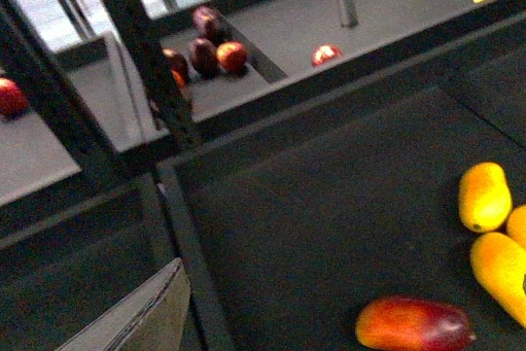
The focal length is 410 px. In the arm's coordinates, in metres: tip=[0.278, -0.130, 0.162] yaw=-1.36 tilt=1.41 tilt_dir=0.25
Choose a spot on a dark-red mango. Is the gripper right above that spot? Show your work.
Dark-red mango: pixel (414, 328)
Where the gripper would land: below the image
Error right in the image ≈ 0.026 m
Error up in the image ≈ 0.162 m
Image right, in the arm's axes = (cos(yaw), sin(yaw)) = (cos(-1.36), sin(-1.36)) = (0.209, -0.978)
Image up, in the arm's axes = (-sin(yaw), cos(yaw)) = (0.978, 0.209)
Move = error right × image right + error up × image up = 0.026 × (0.209, -0.978) + 0.162 × (0.978, 0.209) = (0.164, 0.008) m
Goal = tip + move = (0.278, -0.130) + (0.164, 0.008) = (0.442, -0.122) m
Length of the move = √(0.164² + 0.008²) = 0.164 m
Lined up (within 0.02 m)? 0.164 ≥ 0.02, so no
